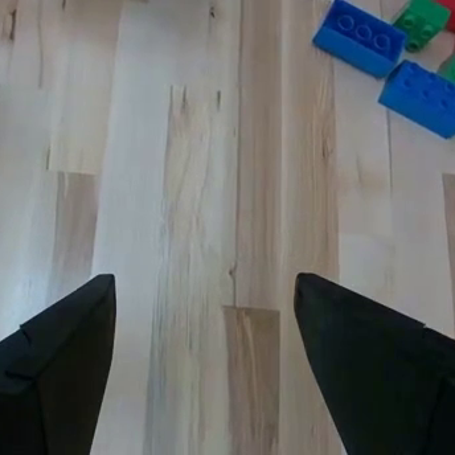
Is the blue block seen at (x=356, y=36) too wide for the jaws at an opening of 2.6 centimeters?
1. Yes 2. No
1
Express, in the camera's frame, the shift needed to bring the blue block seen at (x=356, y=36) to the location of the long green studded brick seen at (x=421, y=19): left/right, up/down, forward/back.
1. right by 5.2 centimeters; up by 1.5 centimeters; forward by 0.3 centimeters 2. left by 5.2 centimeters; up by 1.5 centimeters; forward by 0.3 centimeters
1
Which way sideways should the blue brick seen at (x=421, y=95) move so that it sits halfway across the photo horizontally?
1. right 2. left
2
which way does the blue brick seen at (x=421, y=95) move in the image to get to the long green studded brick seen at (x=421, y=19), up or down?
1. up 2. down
1
